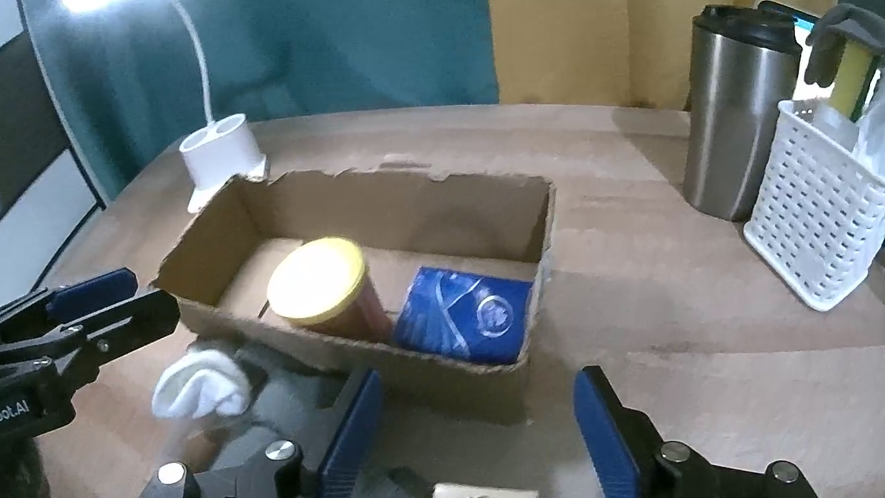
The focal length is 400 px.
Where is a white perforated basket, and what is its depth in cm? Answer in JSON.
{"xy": [800, 201], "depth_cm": 19.7}
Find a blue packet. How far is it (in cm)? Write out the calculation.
Position in the image: (458, 315)
Opposite edges: (402, 307), (524, 325)
Apparent span = √((524 - 402)² + (325 - 307)²) = 123 px
True span ≈ 7.1 cm
Depth = focal length · true span / apparent span = 400 · 7.1 / 123 = 23.1 cm
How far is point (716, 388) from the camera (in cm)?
19.2
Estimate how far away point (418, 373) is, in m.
0.170
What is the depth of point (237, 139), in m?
0.374
